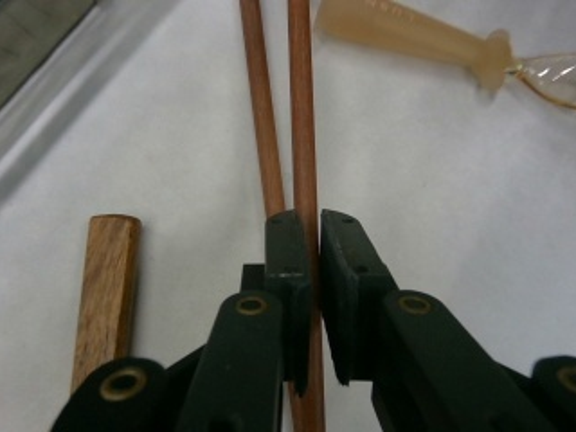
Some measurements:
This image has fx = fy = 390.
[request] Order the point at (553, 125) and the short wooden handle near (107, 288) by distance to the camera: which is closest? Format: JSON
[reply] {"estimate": "short wooden handle near (107, 288)"}
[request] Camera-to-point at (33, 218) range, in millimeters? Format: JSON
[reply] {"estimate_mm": 134}
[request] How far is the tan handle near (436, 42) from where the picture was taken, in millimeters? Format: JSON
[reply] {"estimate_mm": 157}
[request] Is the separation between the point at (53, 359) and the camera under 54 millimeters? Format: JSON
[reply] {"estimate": false}
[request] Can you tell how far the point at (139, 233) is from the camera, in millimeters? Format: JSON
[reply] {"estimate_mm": 134}
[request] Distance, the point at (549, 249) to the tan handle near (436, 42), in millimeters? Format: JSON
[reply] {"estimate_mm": 92}
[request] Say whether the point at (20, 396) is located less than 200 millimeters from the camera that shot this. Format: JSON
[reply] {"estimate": true}
